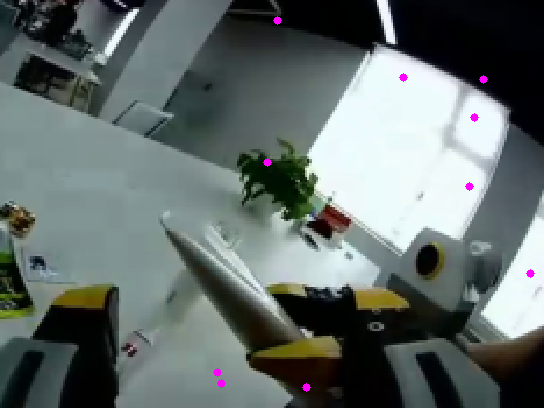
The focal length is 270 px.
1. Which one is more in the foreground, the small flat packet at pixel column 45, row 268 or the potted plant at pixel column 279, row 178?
It looks like the small flat packet is nearer.
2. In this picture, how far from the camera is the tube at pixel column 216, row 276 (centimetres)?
12.0 cm from the camera.
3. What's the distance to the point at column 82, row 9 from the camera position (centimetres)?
362.9 cm or so.
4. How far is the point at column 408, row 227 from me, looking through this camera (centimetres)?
Looks like 228.5 cm.
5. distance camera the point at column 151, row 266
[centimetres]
43.0 cm.
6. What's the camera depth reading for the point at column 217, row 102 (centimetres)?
Estimated at 327.6 cm.
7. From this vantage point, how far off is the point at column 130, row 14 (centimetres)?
The point at column 130, row 14 sits about 442.9 cm away.
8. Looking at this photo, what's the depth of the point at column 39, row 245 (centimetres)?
26.9 cm, roughly.
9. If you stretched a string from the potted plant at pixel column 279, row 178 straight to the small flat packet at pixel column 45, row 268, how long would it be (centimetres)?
About 92.6 cm.
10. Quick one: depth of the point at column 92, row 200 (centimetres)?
46.0 cm, roughly.
